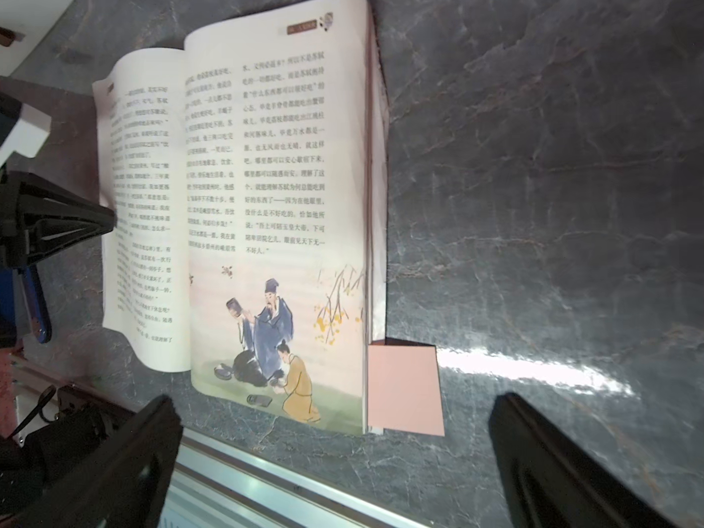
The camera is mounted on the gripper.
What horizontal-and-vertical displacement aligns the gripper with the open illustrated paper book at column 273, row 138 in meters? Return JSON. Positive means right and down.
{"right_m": -0.044, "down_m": -0.031}

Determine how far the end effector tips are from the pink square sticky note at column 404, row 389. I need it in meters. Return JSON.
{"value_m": 0.135}

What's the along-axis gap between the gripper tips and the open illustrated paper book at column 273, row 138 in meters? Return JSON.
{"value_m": 0.183}

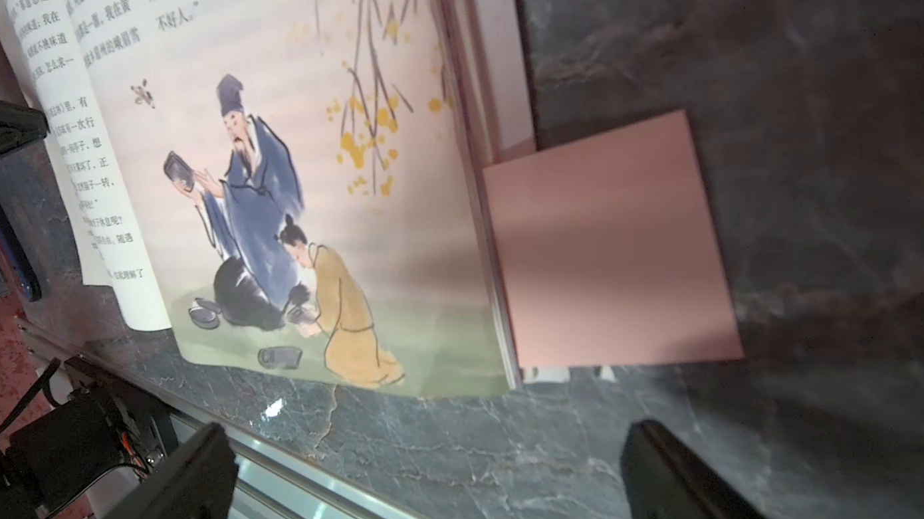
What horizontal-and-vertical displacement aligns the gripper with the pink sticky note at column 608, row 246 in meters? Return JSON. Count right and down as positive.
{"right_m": 0.042, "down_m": -0.031}

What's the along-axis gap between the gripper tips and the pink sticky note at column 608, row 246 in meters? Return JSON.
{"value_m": 0.026}

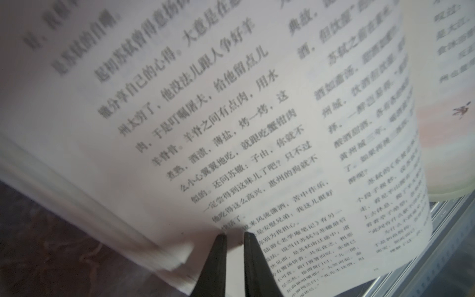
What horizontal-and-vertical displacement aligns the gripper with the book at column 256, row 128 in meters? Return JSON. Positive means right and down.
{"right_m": 0.008, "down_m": -0.063}

